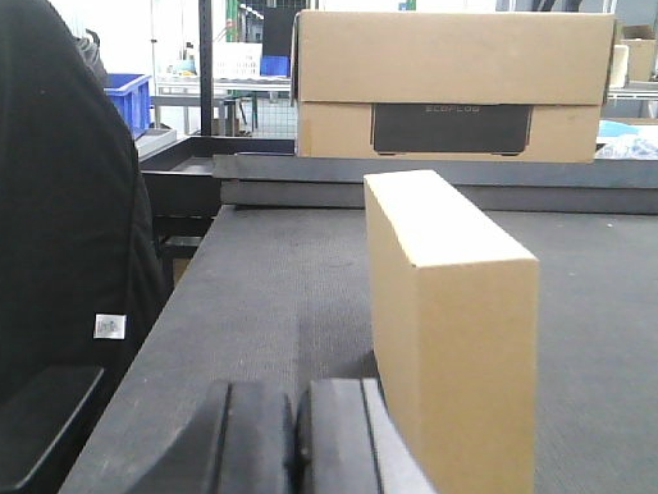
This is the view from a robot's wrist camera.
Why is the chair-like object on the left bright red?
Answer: It isn't red; it's black.
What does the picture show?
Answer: A tan box stands on a dark surface in front of a gripper, with a large cardboard box, shelves and a blue bin behind it.
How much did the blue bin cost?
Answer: Can't tell from the photo.
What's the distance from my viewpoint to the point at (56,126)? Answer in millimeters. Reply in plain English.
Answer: The point at (56,126) lies at roughly 782 mm from the camera.
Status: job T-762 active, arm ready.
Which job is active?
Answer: T-762
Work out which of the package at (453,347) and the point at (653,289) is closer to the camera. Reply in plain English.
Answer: Of the package at (453,347) and the point at (653,289), the camera is closer to the package at (453,347).
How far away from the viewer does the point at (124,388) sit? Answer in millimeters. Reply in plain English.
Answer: From where the picture was taken, the point at (124,388) is about 473 mm away.
